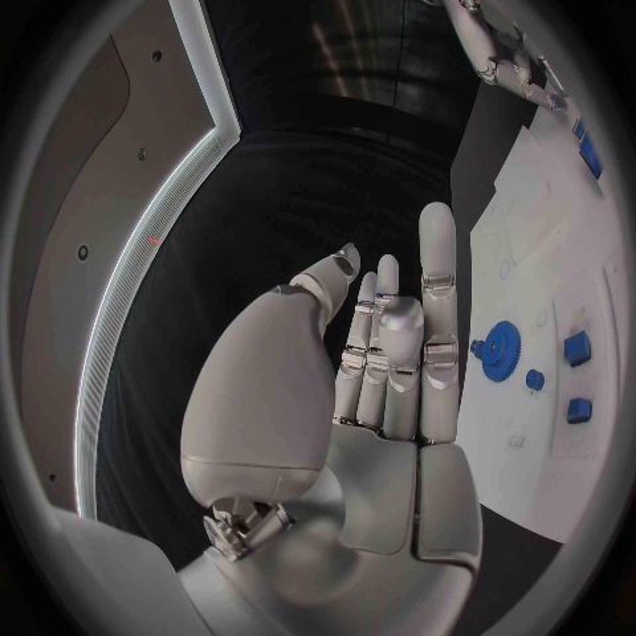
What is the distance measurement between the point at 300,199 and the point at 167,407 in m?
0.975

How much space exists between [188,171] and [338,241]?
1364 millimetres

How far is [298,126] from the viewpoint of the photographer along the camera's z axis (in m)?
0.979

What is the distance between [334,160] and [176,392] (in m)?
1.186

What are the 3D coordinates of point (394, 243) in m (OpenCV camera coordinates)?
(0.277, -0.226, 0.621)

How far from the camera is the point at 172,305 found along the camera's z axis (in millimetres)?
746

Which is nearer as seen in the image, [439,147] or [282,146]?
[439,147]

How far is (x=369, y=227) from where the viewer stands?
661 millimetres

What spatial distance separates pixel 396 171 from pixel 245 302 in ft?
2.833

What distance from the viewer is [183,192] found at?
1.044 meters

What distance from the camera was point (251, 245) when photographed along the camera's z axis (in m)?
0.744

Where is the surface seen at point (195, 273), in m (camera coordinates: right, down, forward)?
(-0.637, -0.182, 0.775)

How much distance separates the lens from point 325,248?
66.6cm

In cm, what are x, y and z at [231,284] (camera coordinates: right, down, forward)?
(-37.7, -11.5, 69.9)

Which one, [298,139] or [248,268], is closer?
[248,268]

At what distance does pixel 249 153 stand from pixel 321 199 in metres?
0.853

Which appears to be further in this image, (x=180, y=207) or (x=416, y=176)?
(x=180, y=207)

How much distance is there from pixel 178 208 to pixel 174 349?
100.6cm

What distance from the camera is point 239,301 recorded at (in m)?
0.664

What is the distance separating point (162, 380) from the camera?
62.2 cm

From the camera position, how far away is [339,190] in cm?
75.1
